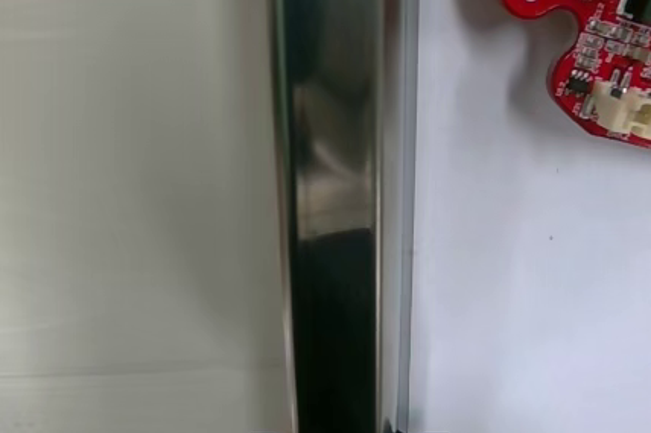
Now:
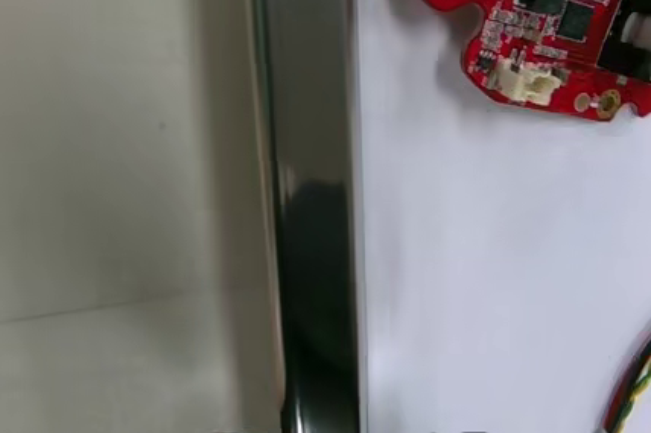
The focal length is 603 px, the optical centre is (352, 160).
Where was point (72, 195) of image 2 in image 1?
out of view
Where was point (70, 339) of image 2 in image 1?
out of view
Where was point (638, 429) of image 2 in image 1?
out of view
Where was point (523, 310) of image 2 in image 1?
out of view
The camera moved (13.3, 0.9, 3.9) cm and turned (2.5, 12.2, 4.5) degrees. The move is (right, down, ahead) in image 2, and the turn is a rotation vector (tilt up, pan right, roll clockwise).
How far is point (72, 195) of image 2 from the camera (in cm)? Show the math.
Same point in image 1: out of view, so can't triangulate
Depth by eye: about 10.1 cm
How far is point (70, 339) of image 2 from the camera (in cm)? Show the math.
Same point in image 1: out of view, so can't triangulate
Depth by eye: about 10.8 cm
